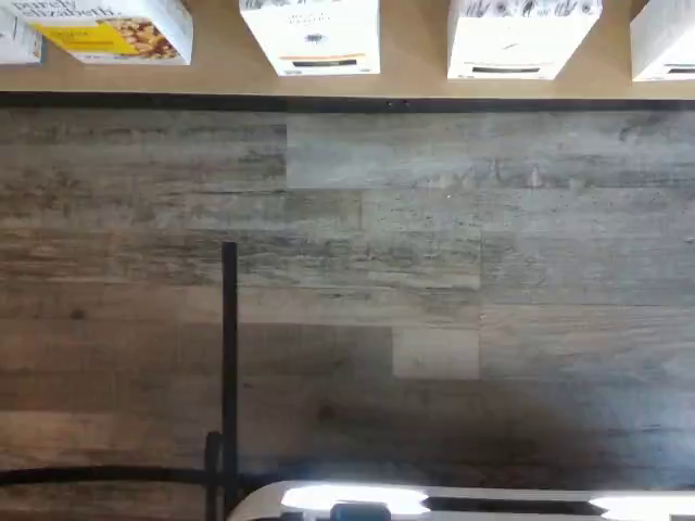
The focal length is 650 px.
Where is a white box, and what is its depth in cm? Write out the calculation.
Location: (312, 35)
Opposite edges: (255, 38), (379, 38)
Size in pixels = 379 - 255 = 124 px
True size ~ 12.3 cm
Depth = focal length * true size / size in pixels = 650 * 12.3 / 124 = 64.5 cm
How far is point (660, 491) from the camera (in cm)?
79.5
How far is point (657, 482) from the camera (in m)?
0.794
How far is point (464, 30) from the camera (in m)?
0.604
